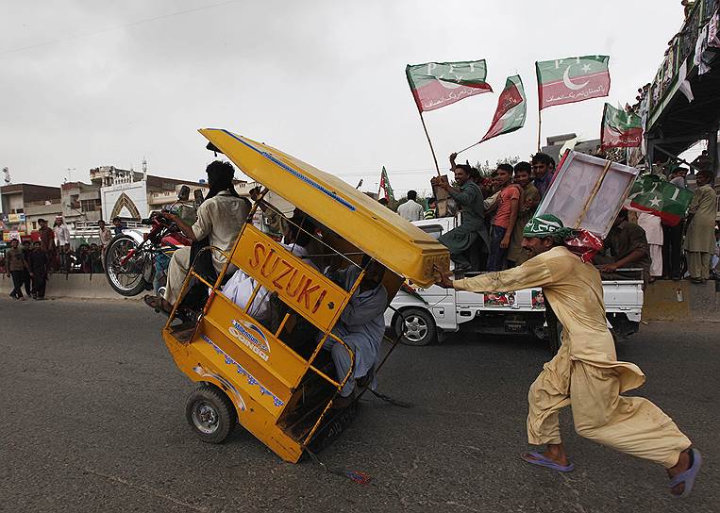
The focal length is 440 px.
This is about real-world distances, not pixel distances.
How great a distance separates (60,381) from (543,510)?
192 inches

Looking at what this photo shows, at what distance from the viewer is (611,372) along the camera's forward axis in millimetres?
2613

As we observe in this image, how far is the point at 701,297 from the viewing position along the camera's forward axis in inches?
278

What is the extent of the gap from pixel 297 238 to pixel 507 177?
13.7ft

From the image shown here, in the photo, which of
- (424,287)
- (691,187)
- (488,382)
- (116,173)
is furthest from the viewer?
(116,173)

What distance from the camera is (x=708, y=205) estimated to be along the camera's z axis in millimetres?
6895

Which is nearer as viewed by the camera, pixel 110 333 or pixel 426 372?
pixel 426 372

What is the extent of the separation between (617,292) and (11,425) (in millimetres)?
6256

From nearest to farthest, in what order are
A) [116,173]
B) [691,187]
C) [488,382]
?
[488,382], [691,187], [116,173]

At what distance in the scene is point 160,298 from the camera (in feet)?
12.6

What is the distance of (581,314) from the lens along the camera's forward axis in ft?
9.00

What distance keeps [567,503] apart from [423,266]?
160 cm

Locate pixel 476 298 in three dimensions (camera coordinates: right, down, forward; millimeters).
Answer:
(1536, 556, 5844)

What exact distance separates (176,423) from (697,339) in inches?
261

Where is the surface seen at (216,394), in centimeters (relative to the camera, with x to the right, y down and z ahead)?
(-102, 98, 315)

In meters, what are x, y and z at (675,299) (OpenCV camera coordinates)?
(5.11, 0.70, 7.16)

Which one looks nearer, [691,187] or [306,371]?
[306,371]

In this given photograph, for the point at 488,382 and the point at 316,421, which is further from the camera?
the point at 488,382

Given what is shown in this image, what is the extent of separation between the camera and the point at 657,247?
706cm

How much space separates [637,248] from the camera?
573 centimetres

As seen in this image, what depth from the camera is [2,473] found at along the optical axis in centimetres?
291

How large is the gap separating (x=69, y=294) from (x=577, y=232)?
533 inches

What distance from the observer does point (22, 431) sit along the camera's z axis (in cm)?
355
